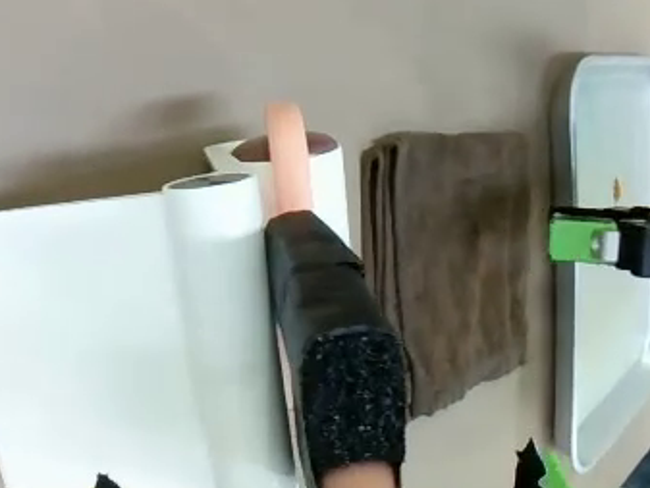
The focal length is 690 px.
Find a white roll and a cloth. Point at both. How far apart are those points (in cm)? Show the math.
White roll: at (213, 211), depth ≈ 18.2 cm
Cloth: at (444, 197), depth ≈ 40.2 cm
Offset across the image ≈ 11.5 cm
Depth offset = 40.2 - 18.2 = 22.0 cm
Straight-line distance = √(offset across the image² + depth offset²) = √(11.5² + 22.0²) = 24.8 cm
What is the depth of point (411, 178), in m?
0.375
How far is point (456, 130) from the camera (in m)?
0.416
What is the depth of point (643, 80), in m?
0.662
